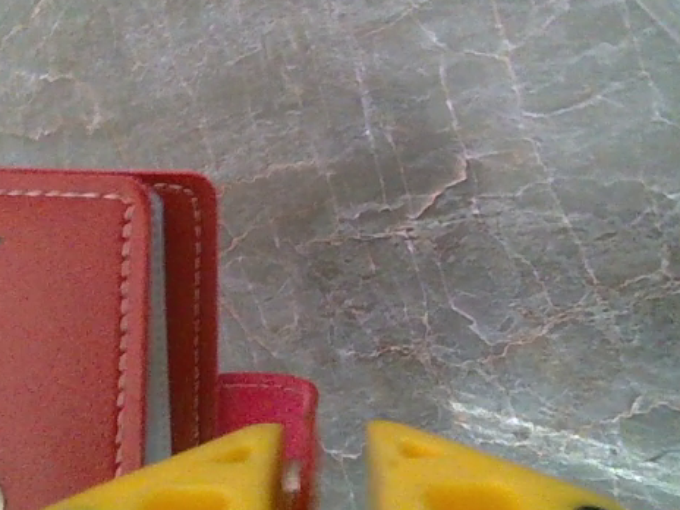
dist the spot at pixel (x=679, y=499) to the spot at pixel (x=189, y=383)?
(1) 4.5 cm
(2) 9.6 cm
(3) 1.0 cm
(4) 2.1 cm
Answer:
(2)
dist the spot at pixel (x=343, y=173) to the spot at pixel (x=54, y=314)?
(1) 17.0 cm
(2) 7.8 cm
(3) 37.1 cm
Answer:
(2)
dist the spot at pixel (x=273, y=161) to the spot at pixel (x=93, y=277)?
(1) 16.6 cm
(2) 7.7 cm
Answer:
(2)
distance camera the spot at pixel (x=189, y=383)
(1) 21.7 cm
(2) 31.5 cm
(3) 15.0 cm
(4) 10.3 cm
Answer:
(4)
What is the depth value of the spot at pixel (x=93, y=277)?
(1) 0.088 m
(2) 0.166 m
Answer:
(1)
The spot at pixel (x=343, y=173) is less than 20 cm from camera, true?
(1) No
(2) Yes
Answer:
(2)
